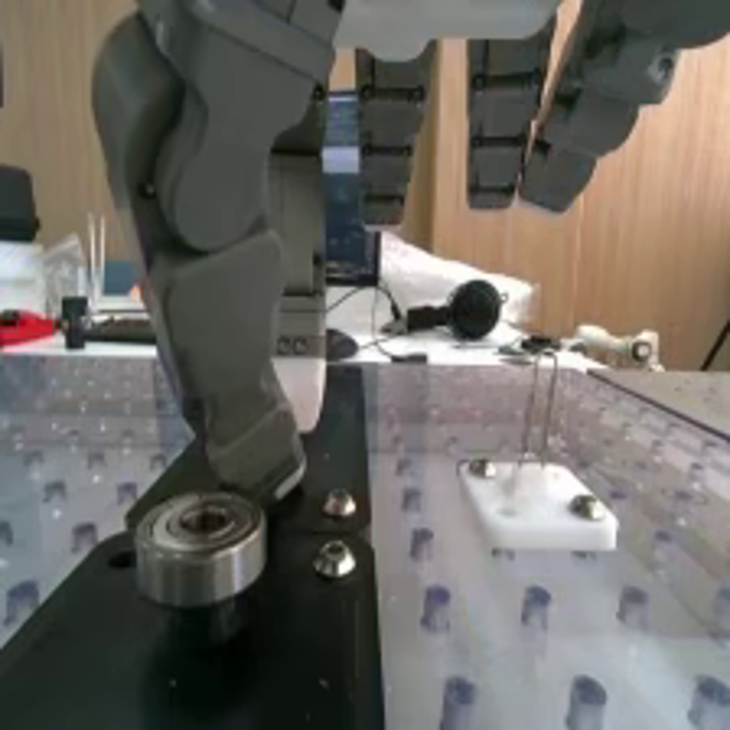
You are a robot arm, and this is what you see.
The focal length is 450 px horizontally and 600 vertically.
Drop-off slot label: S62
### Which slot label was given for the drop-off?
The drop-off slot label is S62.

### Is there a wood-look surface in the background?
Yes, there's a wood-look wall behind the table.

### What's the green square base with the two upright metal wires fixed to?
The square base with the upright wires is white, not green, and it sits on the clear panel with the pegs or holes.

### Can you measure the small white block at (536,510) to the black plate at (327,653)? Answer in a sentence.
The segment joining the small white block at (536,510) and the black plate at (327,653) has a length of 8.0 centimetres.

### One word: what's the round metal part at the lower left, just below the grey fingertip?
Bearing

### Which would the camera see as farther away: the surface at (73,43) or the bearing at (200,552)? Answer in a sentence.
As for the surface at (73,43) and the bearing at (200,552), the farther away is the surface at (73,43).

